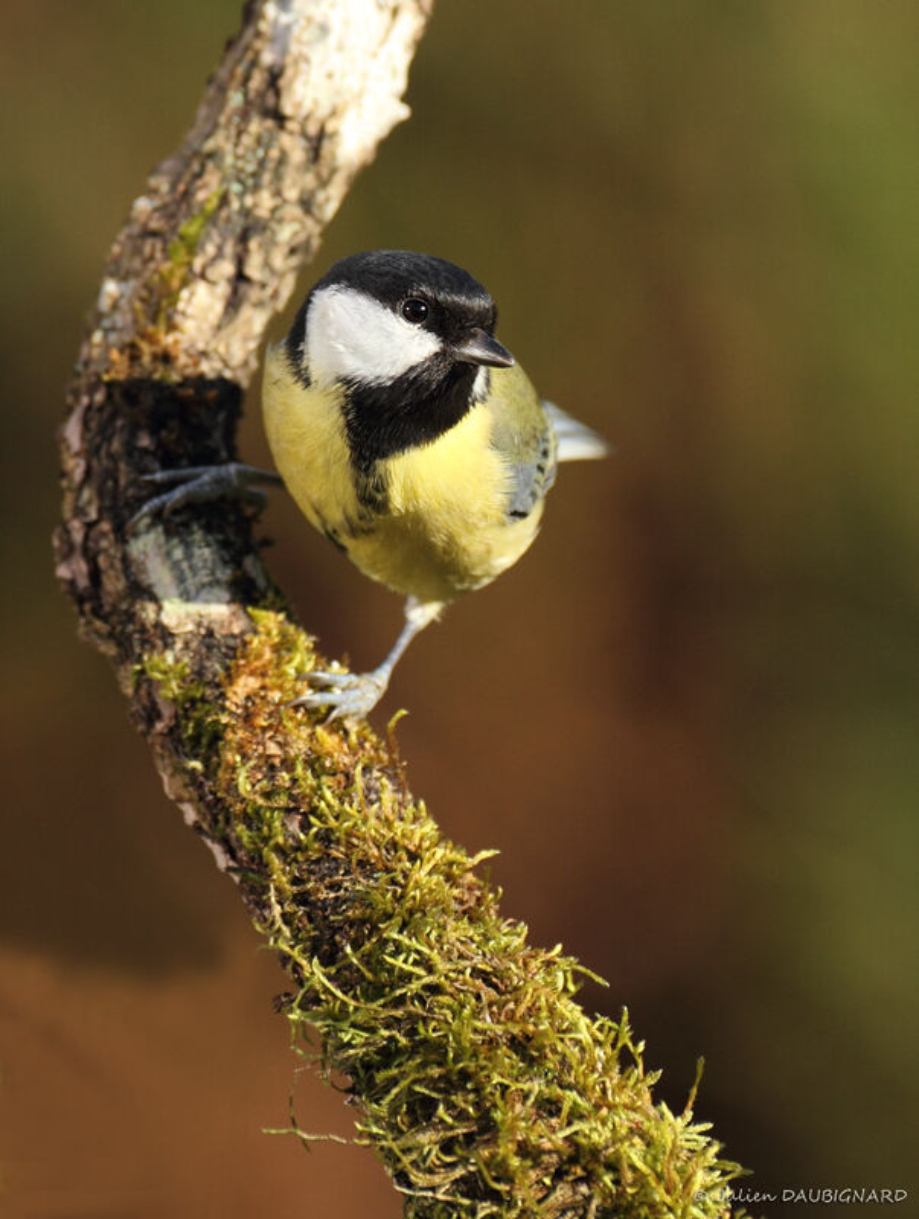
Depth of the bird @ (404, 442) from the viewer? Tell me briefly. Approximately 28.5 cm.
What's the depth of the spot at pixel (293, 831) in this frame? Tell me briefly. Approximately 24.9 cm.
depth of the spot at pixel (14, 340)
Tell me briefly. About 40.0 cm from the camera.
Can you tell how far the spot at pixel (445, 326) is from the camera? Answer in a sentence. Its depth is about 27.8 cm.
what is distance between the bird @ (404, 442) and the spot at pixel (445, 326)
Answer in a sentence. The distance is about 2.2 cm.
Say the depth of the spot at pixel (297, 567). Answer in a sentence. Its depth is about 39.6 cm.
